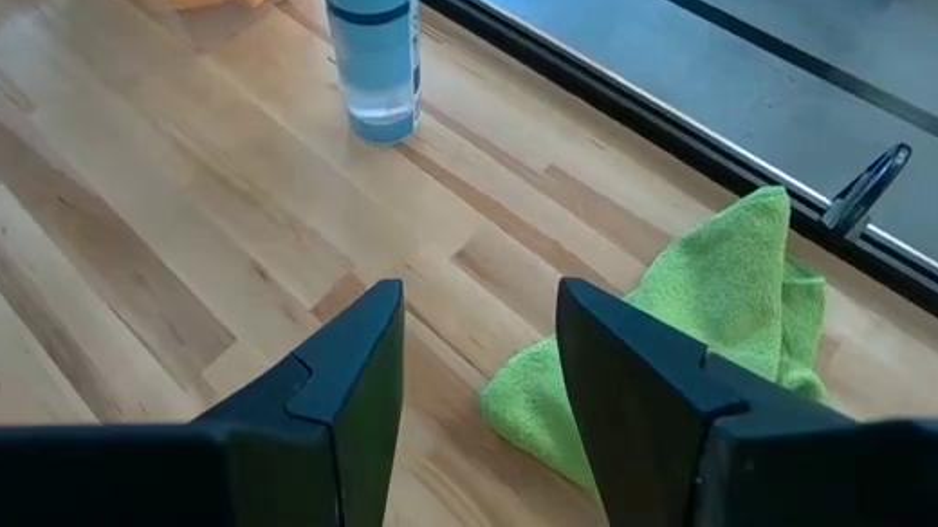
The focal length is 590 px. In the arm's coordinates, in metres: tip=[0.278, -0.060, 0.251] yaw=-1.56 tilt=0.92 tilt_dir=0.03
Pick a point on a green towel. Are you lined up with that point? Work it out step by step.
Green towel: pixel (724, 289)
Spot straight below the gripper: (462, 485)
Error right in the picture ≈ 0.165 m
Error up in the picture ≈ 0.106 m
Picture right, in the arm's axes = (cos(yaw), sin(yaw)) = (cos(-1.56), sin(-1.56)) = (0.011, -1.000)
Picture up, in the arm's axes = (-sin(yaw), cos(yaw)) = (1.000, 0.011)
Move = error right * picture right + error up * picture up = 0.165 * (0.011, -1.000) + 0.106 * (1.000, 0.011) = (0.108, -0.164) m
Goal = tip + move = (0.278, -0.060) + (0.108, -0.164) = (0.386, -0.224) m
Distance to move = sqrt(0.108^2 + (-0.164)^2) = 0.196 m
Lined up (within 0.02 m)? 0.196 >= 0.02, so no
